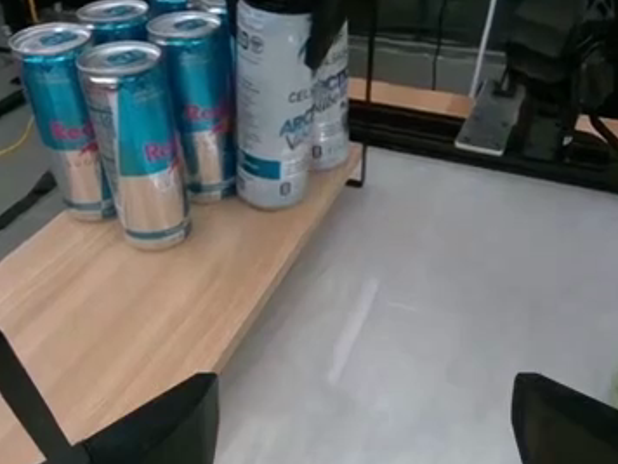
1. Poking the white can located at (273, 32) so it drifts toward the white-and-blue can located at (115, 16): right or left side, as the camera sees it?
Right.
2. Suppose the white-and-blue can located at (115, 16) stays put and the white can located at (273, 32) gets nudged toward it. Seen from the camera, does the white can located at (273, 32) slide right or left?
Left.
